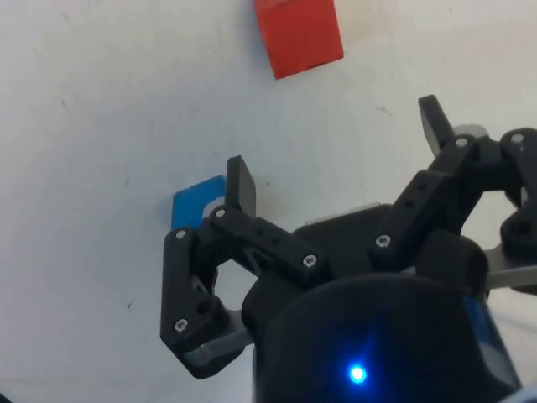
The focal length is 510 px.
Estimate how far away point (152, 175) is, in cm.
45.2
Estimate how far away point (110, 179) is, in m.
0.452
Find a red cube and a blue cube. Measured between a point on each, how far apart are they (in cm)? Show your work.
Red cube: pixel (299, 34), depth ≈ 33.1 cm
Blue cube: pixel (194, 201), depth ≈ 44.3 cm
Gap in the image plane ≈ 13.5 cm
Depth gap = 44.3 - 33.1 = 11.2 cm
Distance = sqrt(gap in the image plane^2 + depth gap^2) = sqrt(13.5^2 + 11.2^2) = 17.5 cm
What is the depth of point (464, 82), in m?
0.419
